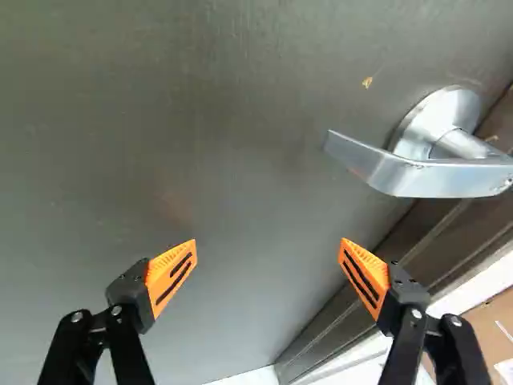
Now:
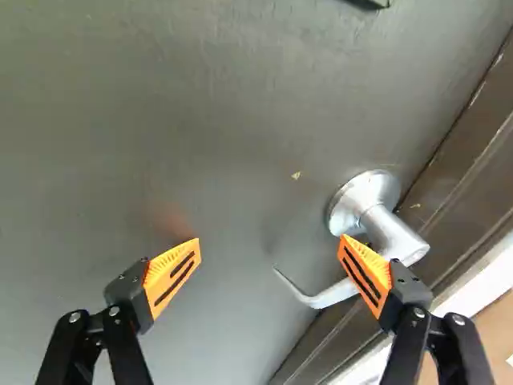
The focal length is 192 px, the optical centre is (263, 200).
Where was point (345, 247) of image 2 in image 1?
moved
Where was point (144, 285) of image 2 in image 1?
moved
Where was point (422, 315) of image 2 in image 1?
on the gripper
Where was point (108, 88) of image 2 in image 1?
out of view
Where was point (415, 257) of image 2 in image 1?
[503, 184]
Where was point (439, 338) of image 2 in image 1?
on the gripper
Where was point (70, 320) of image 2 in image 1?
on the gripper
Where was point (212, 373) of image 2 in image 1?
[242, 330]
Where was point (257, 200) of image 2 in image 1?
[317, 119]
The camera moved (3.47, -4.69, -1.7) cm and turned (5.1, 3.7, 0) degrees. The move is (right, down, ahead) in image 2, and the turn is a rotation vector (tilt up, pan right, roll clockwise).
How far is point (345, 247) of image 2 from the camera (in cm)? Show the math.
Match in image 1: it moved, so can't triangulate
Depth ≈ 17.2 cm
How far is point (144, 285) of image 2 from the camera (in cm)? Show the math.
Match in image 1: it moved, so can't triangulate
Depth ≈ 11.8 cm
